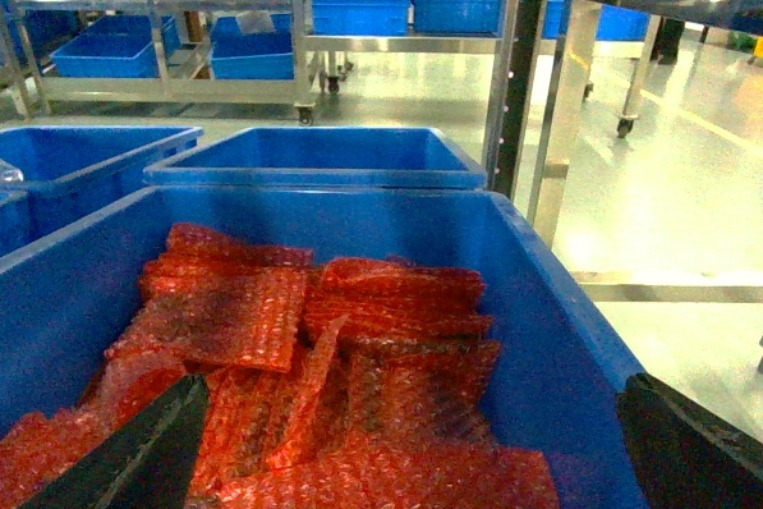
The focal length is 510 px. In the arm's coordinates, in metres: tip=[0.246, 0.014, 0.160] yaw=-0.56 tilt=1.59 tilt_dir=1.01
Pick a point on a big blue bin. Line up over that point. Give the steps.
Big blue bin: at (26, 319)
Spot straight below the gripper: below the picture
Offset right in the picture: about -0.220 m
Offset up in the picture: about 0.185 m
Picture right, in the arm's axes = (cos(yaw), sin(yaw)) = (cos(-0.56), sin(-0.56)) = (0.847, -0.531)
Picture up, in the arm's axes = (-sin(yaw), cos(yaw)) = (0.531, 0.847)
Move = offset right * picture right + offset up * picture up = -0.220 * (0.847, -0.531) + 0.185 * (0.531, 0.847) = (-0.088, 0.274) m
Goal = tip + move = (0.246, 0.014) + (-0.088, 0.274) = (0.158, 0.288) m
Distance to move = sqrt((-0.088)^2 + 0.274^2) = 0.288 m
Lined up already (within 0.02 m)? 0.288 >= 0.02, so no
